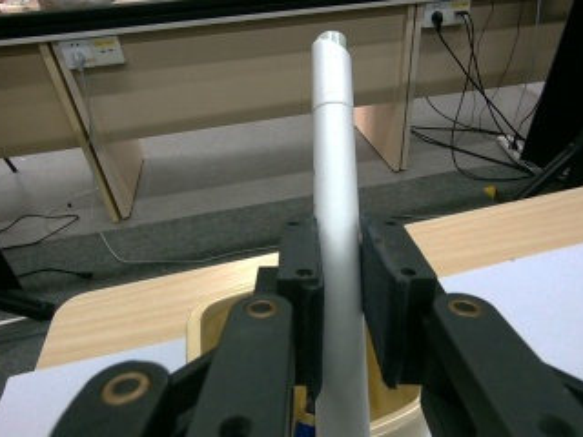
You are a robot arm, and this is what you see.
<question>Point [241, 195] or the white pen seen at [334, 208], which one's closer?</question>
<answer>the white pen seen at [334, 208]</answer>
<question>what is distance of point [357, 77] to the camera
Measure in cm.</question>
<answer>148 cm</answer>
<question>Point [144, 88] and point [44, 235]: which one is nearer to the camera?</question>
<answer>point [144, 88]</answer>
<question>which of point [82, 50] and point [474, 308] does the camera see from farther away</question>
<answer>point [82, 50]</answer>
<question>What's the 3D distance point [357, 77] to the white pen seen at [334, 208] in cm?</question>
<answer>149 cm</answer>
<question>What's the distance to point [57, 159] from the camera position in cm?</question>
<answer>213 cm</answer>
